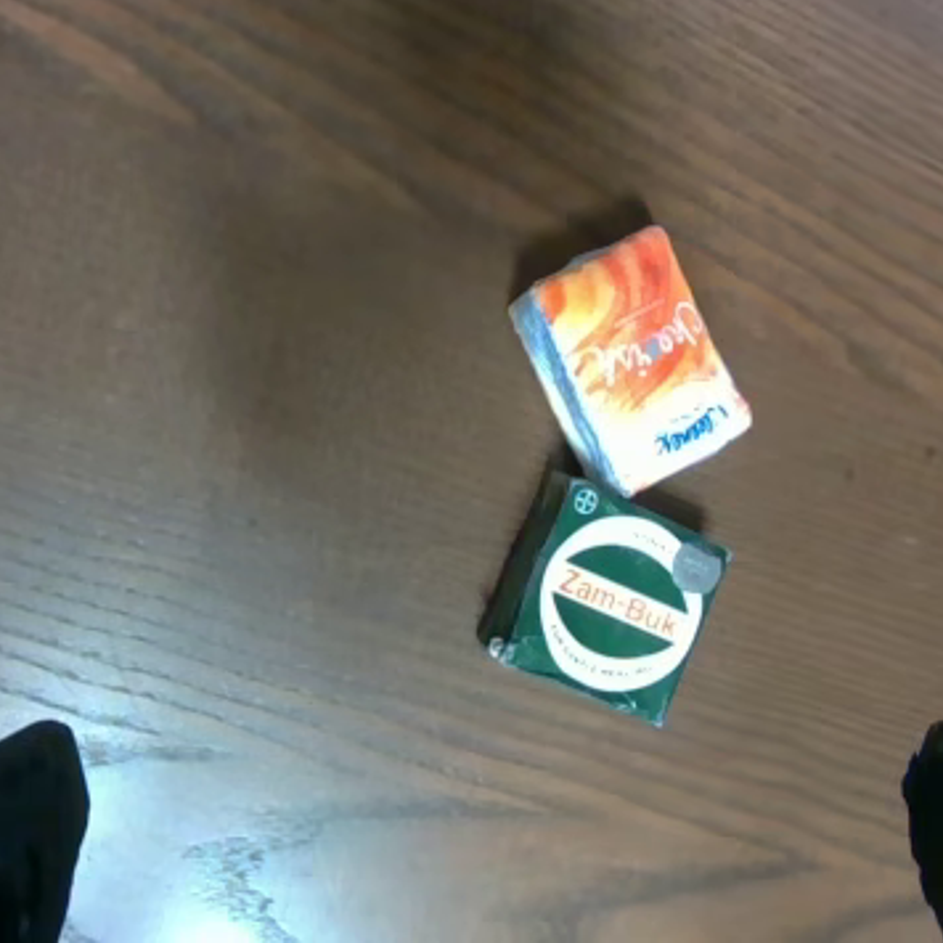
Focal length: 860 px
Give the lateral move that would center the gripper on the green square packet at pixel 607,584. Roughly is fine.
4 centimetres right
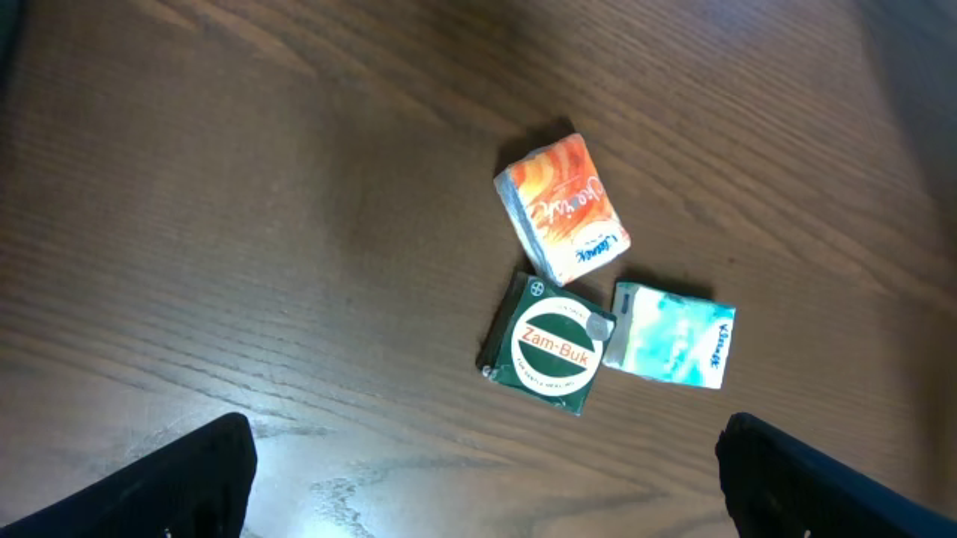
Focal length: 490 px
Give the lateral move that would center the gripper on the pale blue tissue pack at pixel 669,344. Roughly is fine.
11 centimetres right
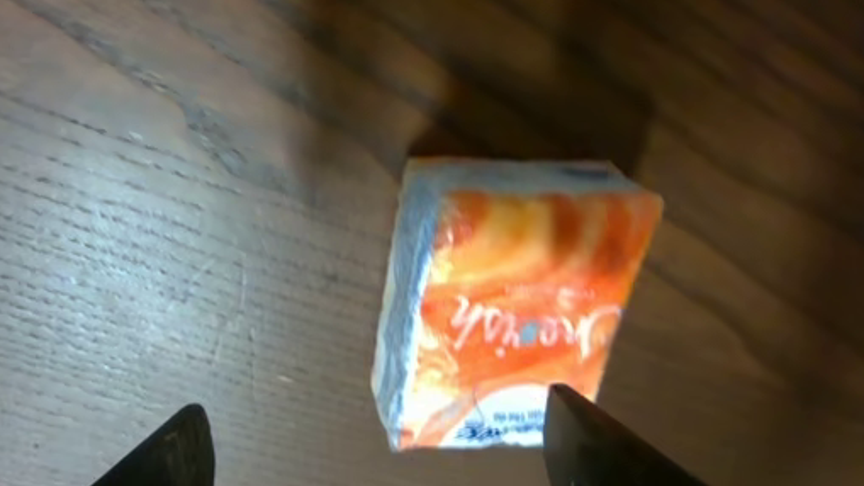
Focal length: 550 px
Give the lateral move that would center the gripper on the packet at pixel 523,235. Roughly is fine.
3 centimetres right
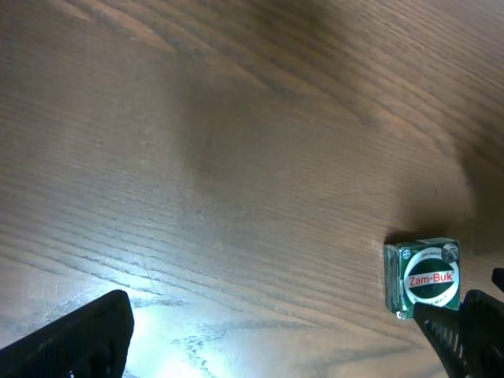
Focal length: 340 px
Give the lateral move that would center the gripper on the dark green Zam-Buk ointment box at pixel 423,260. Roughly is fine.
11 centimetres right
